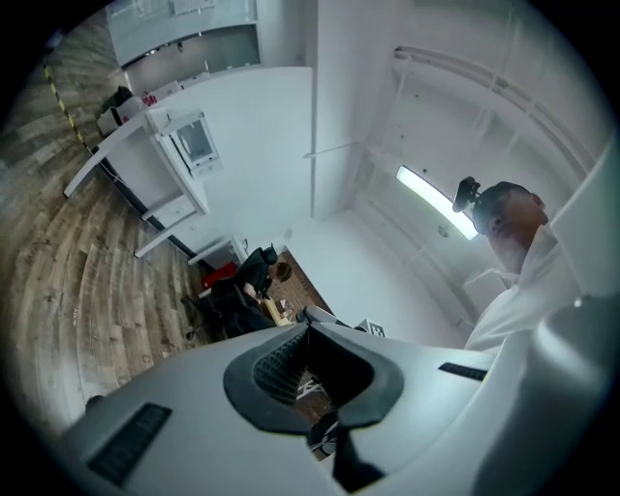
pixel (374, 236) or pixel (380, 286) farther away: Pixel (374, 236).
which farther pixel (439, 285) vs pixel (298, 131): Pixel (439, 285).
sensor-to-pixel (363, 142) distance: 2.04 metres.
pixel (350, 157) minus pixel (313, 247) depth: -0.66 metres.
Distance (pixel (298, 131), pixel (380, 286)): 2.71 metres.
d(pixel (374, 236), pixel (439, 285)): 1.60 metres.
